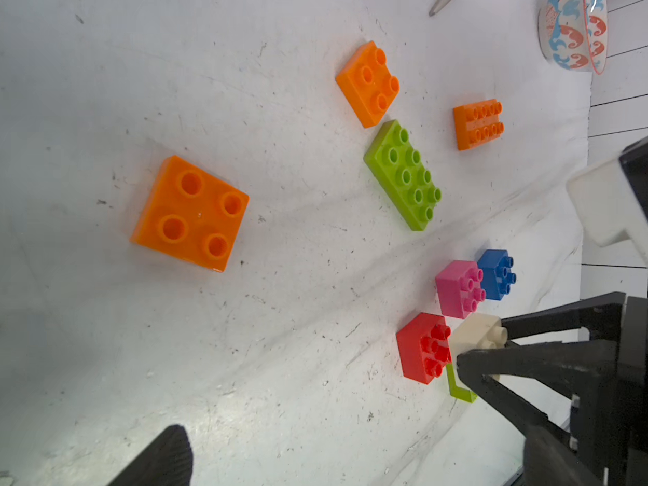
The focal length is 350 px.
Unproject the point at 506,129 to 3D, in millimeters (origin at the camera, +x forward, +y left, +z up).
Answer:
(339, -187, 108)

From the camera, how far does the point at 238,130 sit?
153 mm

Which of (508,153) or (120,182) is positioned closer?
(120,182)

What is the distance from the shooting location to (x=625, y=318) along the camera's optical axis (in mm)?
156

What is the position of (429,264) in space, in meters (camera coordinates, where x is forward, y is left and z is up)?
(0.252, -0.079, -0.015)

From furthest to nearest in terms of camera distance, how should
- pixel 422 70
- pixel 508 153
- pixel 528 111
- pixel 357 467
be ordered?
pixel 528 111
pixel 508 153
pixel 422 70
pixel 357 467

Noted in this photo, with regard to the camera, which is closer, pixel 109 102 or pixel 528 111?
pixel 109 102

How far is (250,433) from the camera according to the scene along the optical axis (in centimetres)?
16.0

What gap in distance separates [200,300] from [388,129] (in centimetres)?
13.6

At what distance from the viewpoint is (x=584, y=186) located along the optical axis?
13.1 centimetres

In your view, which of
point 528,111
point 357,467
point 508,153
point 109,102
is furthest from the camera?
point 528,111

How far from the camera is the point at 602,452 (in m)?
0.134

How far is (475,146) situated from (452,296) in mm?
119

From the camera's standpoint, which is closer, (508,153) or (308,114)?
(308,114)

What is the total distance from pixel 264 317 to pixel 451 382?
0.184 m

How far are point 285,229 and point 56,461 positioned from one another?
109 millimetres

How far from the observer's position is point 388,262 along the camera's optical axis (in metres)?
0.221

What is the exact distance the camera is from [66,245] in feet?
0.385

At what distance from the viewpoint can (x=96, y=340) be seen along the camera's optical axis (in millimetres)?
123

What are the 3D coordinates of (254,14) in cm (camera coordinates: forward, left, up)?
(15.6, 2.9, 9.3)

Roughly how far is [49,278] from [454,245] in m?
0.249

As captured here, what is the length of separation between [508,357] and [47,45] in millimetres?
214

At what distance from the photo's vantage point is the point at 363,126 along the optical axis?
0.202 m
